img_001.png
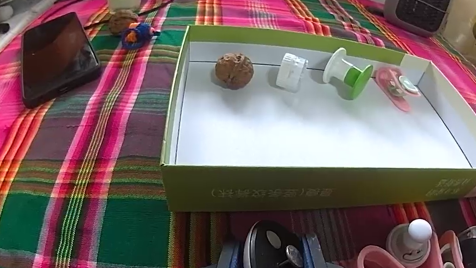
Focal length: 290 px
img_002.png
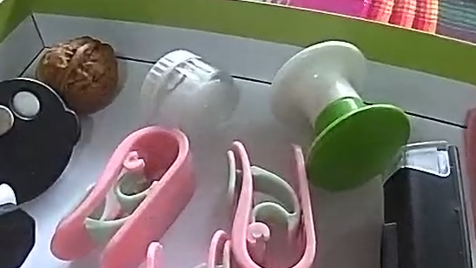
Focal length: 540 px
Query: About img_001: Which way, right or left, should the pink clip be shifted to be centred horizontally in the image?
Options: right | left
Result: left
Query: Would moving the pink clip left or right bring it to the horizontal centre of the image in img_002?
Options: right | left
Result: right
